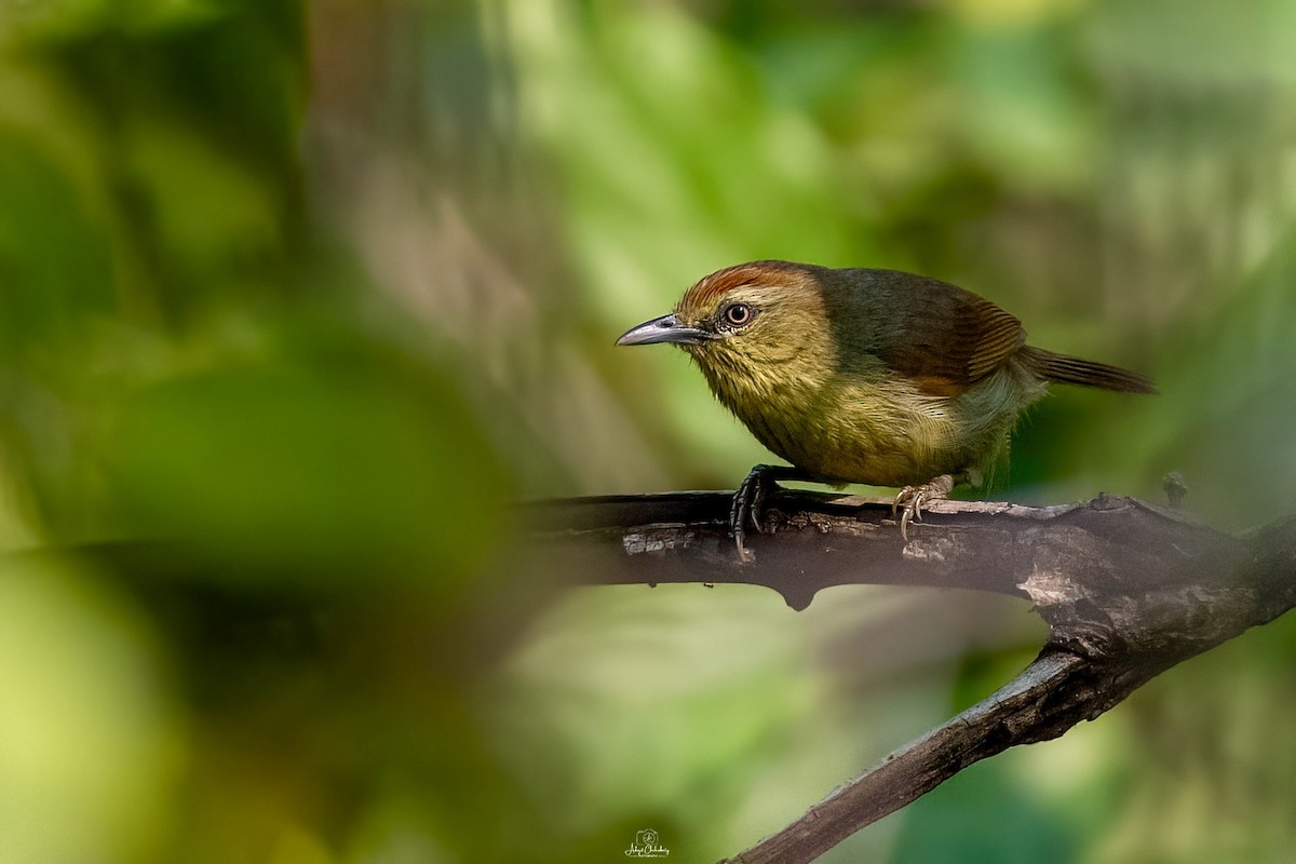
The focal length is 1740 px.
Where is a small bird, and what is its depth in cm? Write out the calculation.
Position in the image: (866, 377)
Endpoints: (617, 342), (1153, 389)
Size in pixels = sqrt((1153 - 617)**2 + (389 - 342)**2) = 538 px
Actual size ~ 11.0 cm
Distance = focal length * actual size / size in pixels = 1740 * 11.0 / 538 = 35.6 cm
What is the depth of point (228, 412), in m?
0.271
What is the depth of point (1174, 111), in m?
0.365
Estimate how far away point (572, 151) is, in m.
0.354
